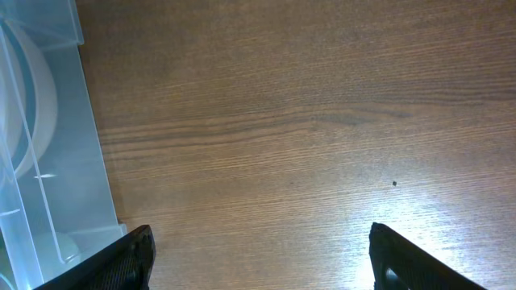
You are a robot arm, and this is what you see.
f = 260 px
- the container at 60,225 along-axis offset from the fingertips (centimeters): 16.3
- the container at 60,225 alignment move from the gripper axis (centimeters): left 23.0, then down 14.2
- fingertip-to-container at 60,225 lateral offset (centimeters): left 23.0
